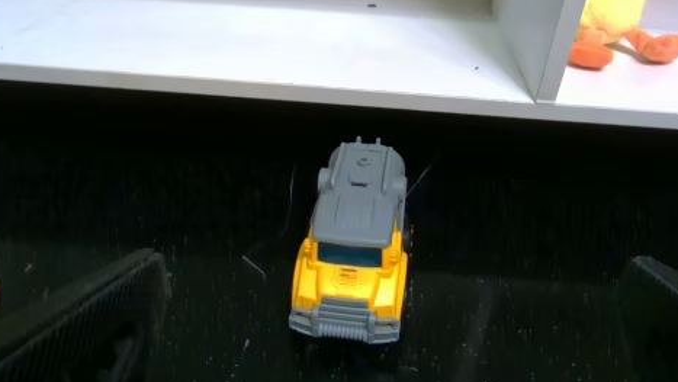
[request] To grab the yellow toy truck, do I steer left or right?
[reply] left
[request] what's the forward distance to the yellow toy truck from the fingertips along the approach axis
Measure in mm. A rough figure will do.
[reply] 110 mm
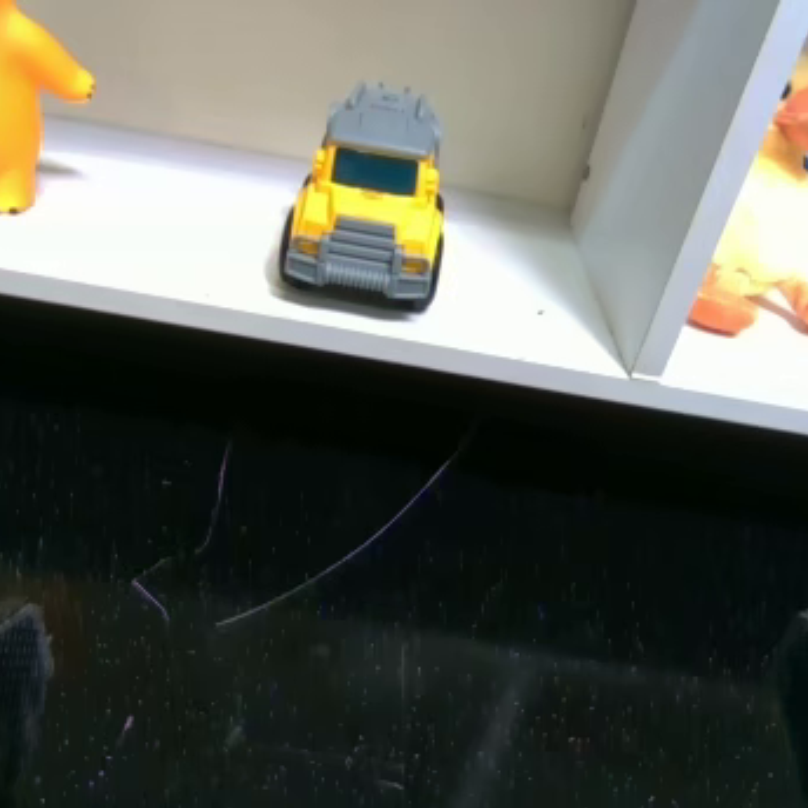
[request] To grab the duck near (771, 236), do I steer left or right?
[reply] right
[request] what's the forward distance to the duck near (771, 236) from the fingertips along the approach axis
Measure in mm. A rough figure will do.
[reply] 282 mm
